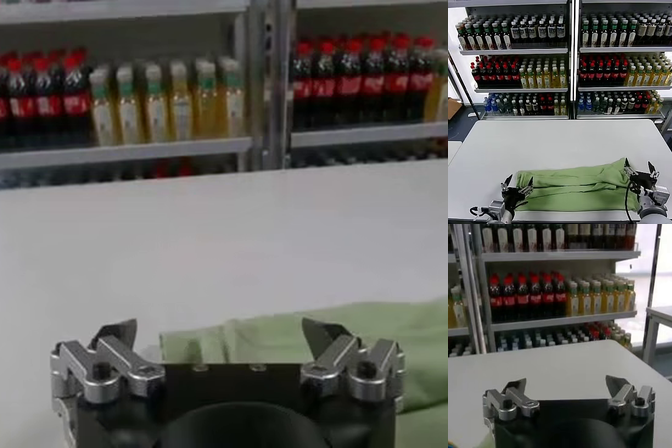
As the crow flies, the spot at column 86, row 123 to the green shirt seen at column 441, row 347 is 1031 mm.
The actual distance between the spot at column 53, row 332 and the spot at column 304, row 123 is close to 1027 mm.
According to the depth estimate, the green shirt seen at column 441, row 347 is 277 mm from the camera.
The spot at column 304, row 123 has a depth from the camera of 1185 mm.
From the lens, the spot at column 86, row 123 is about 1085 mm away.
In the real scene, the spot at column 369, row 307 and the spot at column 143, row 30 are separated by 1281 mm, point to point.
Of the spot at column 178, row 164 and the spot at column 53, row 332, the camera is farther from the spot at column 178, row 164.
